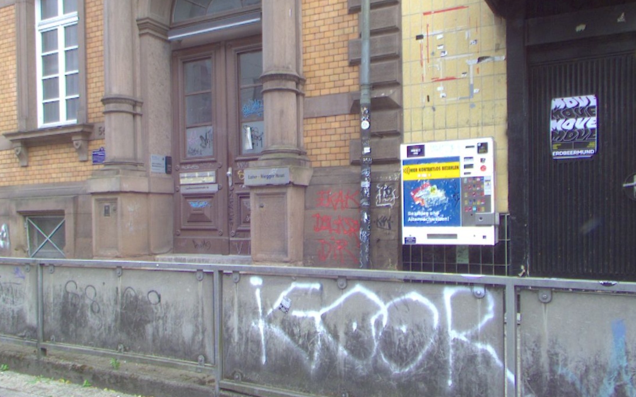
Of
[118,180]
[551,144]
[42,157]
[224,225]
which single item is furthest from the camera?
[42,157]

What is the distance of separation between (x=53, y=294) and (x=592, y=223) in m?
5.29

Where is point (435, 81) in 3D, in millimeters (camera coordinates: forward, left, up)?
(6534, -1285, 1237)

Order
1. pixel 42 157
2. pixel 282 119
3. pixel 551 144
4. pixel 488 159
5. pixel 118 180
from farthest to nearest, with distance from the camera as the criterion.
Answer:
pixel 42 157, pixel 118 180, pixel 282 119, pixel 551 144, pixel 488 159

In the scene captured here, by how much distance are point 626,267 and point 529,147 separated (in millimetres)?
1466

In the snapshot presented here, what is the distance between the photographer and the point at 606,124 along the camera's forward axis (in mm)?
5997

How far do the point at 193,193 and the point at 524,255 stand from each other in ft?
15.4

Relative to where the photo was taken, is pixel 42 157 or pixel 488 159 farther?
pixel 42 157

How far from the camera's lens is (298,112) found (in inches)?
277

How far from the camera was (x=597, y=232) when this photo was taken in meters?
6.00

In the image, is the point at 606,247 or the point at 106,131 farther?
the point at 106,131

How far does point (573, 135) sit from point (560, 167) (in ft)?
1.08

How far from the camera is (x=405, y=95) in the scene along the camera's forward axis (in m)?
6.66

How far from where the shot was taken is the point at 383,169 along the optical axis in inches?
265

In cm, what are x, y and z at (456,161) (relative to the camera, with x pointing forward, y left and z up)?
(590, -137, 36)

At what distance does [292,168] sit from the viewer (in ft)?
21.8

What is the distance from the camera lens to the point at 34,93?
9456 mm

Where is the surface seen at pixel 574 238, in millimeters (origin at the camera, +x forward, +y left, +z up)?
(6111, -2617, -401)

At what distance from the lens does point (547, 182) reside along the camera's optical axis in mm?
6182

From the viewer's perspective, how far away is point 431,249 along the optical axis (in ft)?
20.9

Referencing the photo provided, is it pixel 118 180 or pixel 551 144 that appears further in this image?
pixel 118 180

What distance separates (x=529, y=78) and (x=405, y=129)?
135 centimetres

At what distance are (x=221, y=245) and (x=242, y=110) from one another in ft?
6.19
